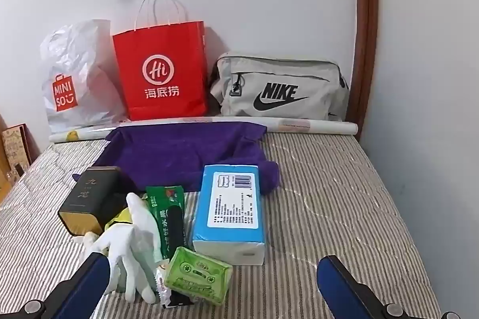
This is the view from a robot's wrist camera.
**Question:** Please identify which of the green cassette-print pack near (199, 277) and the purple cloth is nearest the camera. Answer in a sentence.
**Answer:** Of the green cassette-print pack near (199, 277) and the purple cloth, the lower depth value goes to the green cassette-print pack.

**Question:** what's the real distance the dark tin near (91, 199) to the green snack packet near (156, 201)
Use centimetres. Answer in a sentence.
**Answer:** From the dark tin to the green snack packet it is 11.5 centimetres.

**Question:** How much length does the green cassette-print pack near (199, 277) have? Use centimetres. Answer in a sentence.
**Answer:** Lengthwise, the green cassette-print pack near (199, 277) comes in at around 7.5 centimetres.

